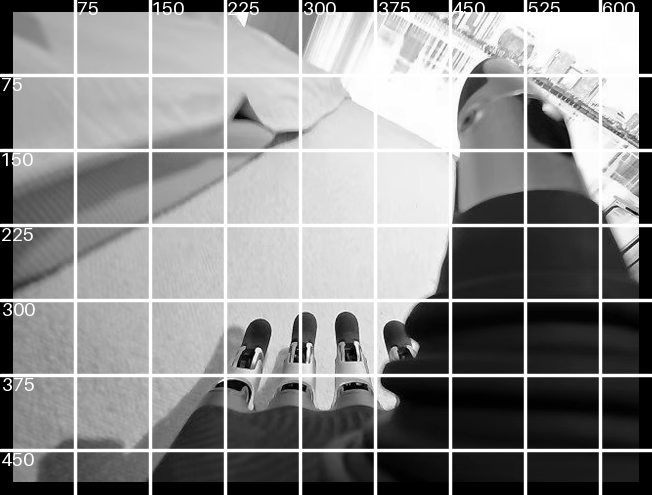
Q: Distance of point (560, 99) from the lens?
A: about 1.116 meters
